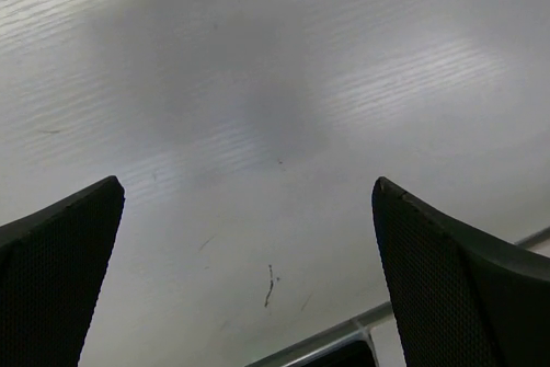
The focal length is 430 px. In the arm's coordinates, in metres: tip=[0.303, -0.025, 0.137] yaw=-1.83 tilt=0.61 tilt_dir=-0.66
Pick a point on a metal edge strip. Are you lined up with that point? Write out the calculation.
Metal edge strip: pixel (350, 334)
Where the gripper would land if lowered straight down: (198, 98)
Offset right in the picture ≈ 0.122 m
Offset up in the picture ≈ -0.219 m
Picture right, in the arm's axes = (cos(yaw), sin(yaw)) = (cos(-1.83), sin(-1.83)) = (-0.256, -0.967)
Picture up, in the arm's axes = (-sin(yaw), cos(yaw)) = (0.967, -0.256)
Move = offset right × picture right + offset up × picture up = 0.122 × (-0.256, -0.967) + (-0.219) × (0.967, -0.256) = (-0.243, -0.062) m
Goal = tip + move = (0.303, -0.025) + (-0.243, -0.062) = (0.060, -0.087) m
Distance to move = √((-0.243)² + (-0.062)²) = 0.251 m
Lined up (within 0.02 m)? 0.251 ≥ 0.02, so no
